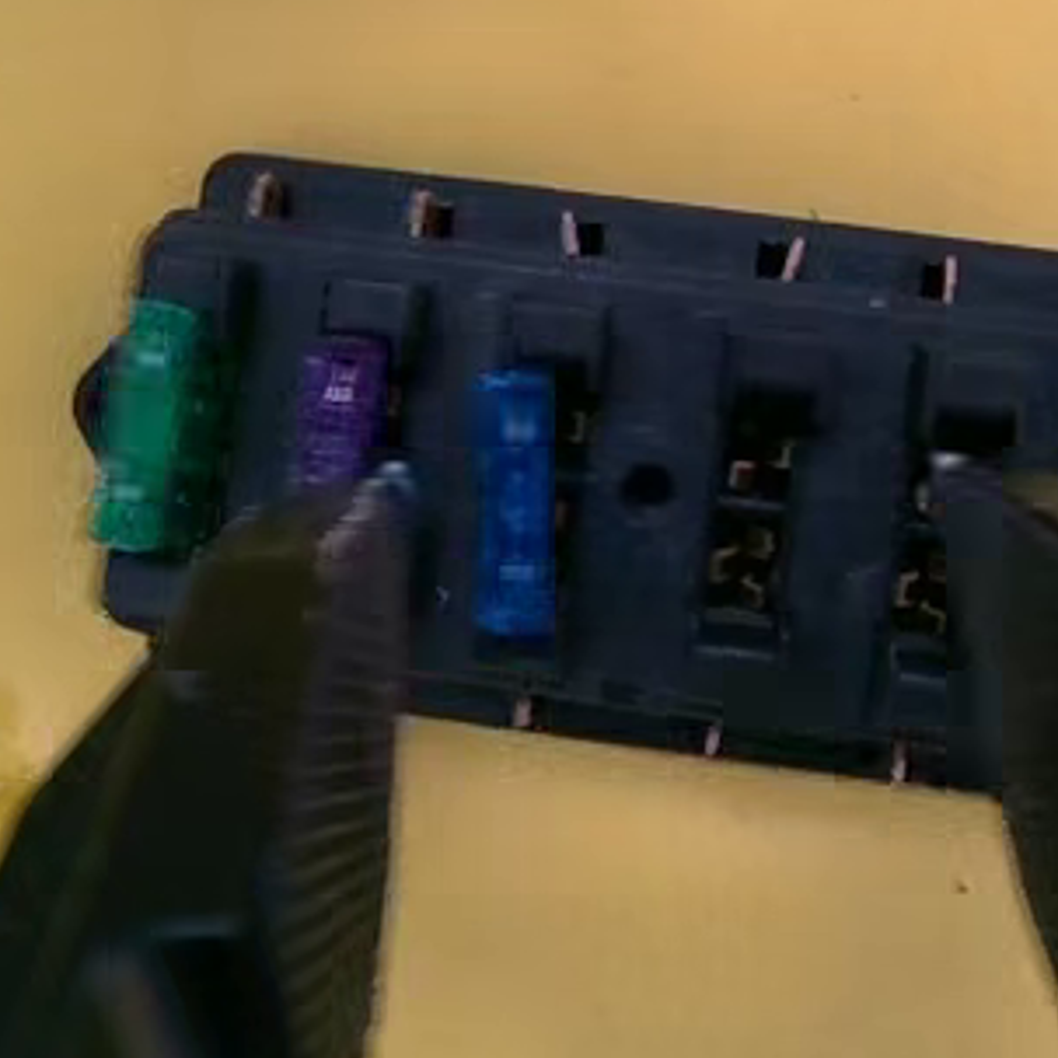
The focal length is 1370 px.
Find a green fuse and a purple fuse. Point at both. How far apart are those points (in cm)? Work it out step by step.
Green fuse: pixel (155, 389), depth ≈ 11.7 cm
Purple fuse: pixel (340, 375), depth ≈ 11.8 cm
Difference across the image ≈ 1.6 cm
Depth difference = 11.8 - 11.7 = 0.1 cm
Straight-line distance = sqrt(difference across the image^2 + depth difference^2) = sqrt(1.6^2 + 0.1^2) = 1.6 cm
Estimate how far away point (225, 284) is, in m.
0.121
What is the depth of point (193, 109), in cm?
14.5
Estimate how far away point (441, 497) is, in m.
0.122
